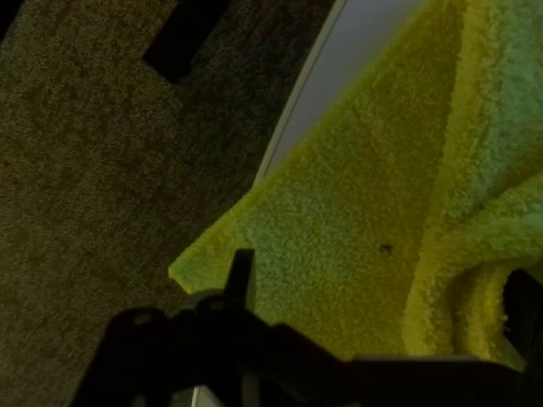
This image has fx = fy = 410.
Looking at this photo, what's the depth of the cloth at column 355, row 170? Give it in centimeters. 16.2 cm
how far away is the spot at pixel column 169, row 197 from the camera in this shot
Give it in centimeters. 96.8 cm
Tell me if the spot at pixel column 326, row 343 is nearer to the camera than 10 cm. No
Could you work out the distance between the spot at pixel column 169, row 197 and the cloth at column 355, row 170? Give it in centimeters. 84.9 cm
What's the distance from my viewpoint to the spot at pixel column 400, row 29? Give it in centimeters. 14.6 cm
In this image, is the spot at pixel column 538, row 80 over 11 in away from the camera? No
